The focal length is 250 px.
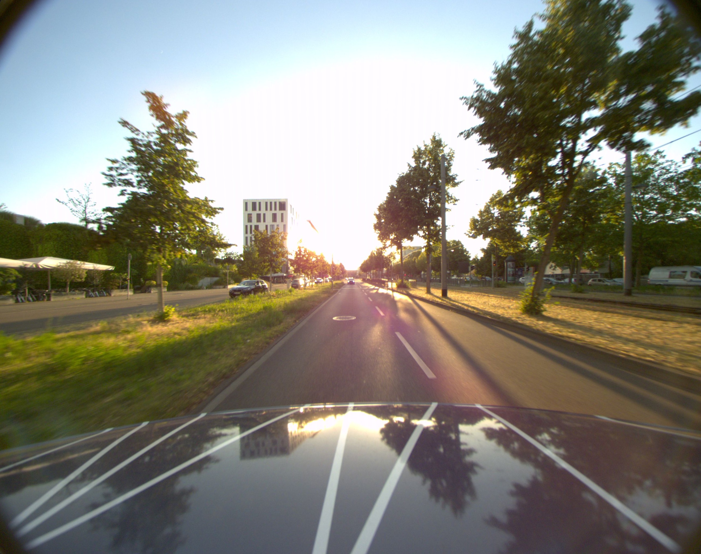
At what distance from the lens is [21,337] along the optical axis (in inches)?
280

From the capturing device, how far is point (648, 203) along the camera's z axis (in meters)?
25.0

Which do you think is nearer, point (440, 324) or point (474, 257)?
point (440, 324)

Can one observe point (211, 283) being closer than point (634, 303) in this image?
No

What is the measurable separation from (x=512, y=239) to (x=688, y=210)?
570 inches

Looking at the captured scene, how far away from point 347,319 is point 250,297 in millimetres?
10079

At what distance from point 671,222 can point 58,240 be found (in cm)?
5900

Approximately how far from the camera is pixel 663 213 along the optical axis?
23.2 m

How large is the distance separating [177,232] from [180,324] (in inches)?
120

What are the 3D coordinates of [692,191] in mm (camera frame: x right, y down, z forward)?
(33716, -8678, 24370)

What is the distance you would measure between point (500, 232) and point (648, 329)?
23.2m

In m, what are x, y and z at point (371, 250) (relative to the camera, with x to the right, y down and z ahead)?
(4.67, -6.75, 57.66)

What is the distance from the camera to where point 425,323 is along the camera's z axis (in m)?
8.46

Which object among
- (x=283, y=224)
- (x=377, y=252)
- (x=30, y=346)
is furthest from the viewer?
(x=283, y=224)

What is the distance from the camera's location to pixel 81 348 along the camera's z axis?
5.18 m

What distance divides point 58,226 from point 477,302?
123 ft

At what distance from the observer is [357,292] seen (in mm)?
27395

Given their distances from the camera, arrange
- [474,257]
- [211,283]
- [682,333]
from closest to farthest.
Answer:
[682,333]
[211,283]
[474,257]

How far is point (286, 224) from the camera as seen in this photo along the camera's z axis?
73904 millimetres

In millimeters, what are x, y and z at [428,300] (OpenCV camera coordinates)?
(4574, 1208, 14624)

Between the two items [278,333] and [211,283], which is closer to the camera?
[278,333]

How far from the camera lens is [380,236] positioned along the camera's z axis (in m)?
29.7

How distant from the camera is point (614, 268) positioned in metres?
42.3
